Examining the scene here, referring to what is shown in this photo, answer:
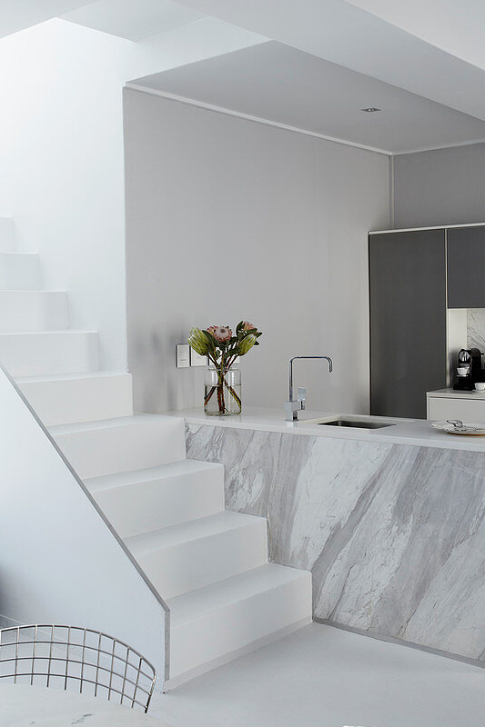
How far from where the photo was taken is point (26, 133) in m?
5.09

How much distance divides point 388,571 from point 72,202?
8.62 ft

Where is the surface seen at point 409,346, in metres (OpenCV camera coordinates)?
(1.17, -0.12, 6.10)

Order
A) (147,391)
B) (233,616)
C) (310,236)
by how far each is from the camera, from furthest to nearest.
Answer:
1. (310,236)
2. (147,391)
3. (233,616)

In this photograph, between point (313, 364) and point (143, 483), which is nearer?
point (143, 483)

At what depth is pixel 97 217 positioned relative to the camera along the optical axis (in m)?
4.71

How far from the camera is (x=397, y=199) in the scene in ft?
21.2

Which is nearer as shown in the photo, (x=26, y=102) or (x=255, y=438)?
(x=255, y=438)

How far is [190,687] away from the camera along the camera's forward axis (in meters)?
3.32

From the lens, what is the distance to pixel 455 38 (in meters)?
3.25

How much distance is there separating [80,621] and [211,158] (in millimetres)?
2686

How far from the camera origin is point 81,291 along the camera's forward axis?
4854mm

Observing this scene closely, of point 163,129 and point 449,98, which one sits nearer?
point 449,98

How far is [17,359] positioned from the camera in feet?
14.9

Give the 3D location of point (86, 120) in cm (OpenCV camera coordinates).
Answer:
(-85, -133, 472)

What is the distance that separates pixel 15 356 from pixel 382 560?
7.00 feet

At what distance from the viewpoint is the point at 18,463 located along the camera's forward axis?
3800mm

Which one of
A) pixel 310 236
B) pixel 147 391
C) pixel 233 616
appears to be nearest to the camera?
pixel 233 616

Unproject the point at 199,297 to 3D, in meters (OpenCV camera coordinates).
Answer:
(-0.24, -0.38, 4.96)

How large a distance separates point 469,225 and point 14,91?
117 inches

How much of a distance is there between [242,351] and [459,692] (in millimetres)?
2005

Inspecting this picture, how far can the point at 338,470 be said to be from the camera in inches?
155

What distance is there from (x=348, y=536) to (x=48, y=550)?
4.36ft
